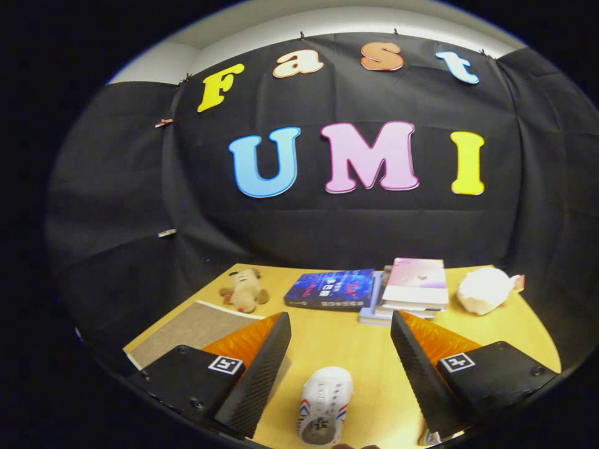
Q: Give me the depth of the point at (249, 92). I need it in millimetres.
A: 774
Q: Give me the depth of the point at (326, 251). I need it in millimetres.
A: 875
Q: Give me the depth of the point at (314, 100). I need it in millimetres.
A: 699
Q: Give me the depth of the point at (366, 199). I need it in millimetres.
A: 761
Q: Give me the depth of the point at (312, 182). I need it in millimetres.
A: 809
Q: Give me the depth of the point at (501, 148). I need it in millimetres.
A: 487
